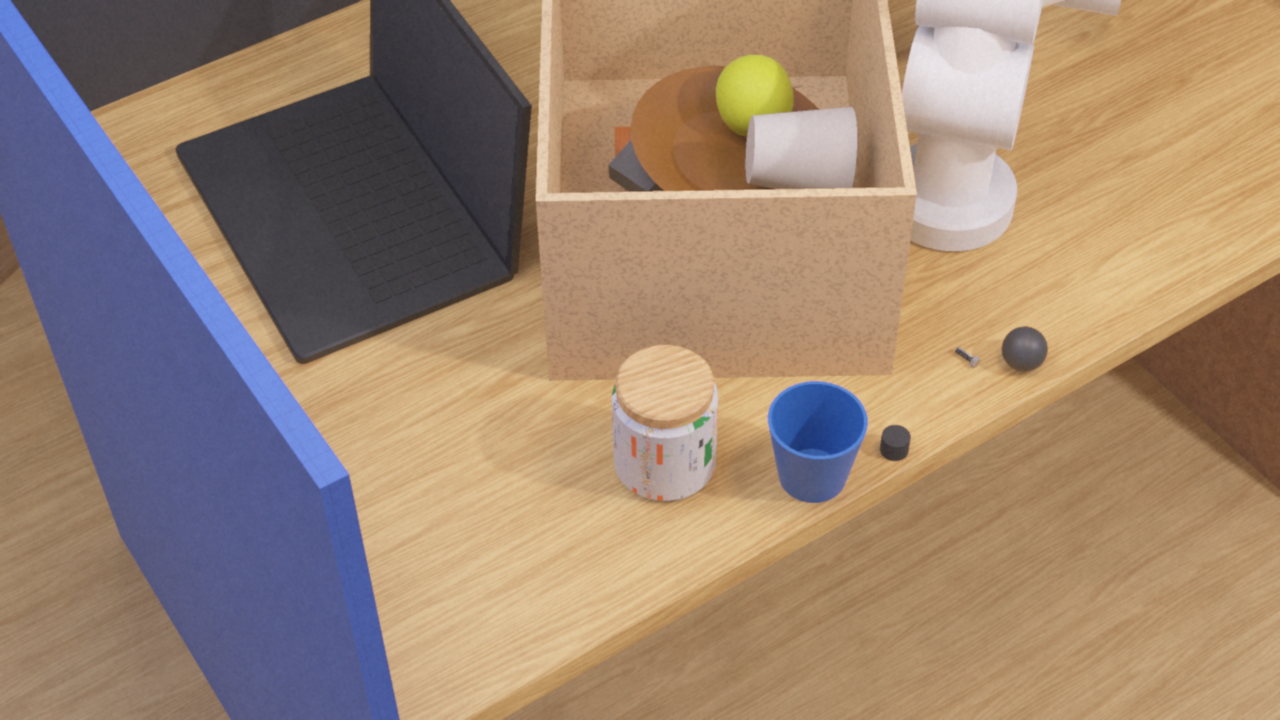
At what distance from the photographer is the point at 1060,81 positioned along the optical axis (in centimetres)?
193.2

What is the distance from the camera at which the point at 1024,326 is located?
5.483ft

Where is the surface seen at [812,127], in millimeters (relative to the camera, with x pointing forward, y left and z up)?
(1670, -150, 202)

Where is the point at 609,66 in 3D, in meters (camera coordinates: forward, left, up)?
(1.923, 0.030, 0.293)

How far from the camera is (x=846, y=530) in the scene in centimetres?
238.2

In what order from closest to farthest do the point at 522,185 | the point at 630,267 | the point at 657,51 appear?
the point at 630,267, the point at 522,185, the point at 657,51

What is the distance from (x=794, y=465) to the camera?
1.549 meters

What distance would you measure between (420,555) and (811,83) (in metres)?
0.668

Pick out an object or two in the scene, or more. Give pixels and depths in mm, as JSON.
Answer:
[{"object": "laptop", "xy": [376, 185], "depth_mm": 1826}, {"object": "jar", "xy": [664, 422], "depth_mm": 1517}]

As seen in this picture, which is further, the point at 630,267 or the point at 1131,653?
the point at 1131,653

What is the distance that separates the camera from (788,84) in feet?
5.724

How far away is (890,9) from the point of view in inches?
79.07

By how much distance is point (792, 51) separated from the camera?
1911mm

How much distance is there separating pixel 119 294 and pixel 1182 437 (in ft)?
4.832

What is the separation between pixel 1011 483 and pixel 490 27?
90.8cm

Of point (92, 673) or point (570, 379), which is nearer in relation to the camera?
point (570, 379)

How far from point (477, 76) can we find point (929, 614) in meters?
0.961

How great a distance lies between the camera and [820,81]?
1931mm
